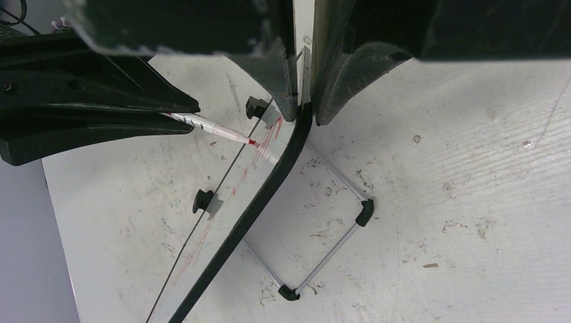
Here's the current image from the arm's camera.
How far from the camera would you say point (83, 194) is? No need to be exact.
24 inches

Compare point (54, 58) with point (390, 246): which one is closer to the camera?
point (54, 58)

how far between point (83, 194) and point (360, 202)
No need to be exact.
22 inches

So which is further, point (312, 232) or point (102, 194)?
point (102, 194)

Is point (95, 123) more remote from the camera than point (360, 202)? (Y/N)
N

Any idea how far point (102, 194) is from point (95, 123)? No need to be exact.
16 inches

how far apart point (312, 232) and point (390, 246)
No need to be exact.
3 inches

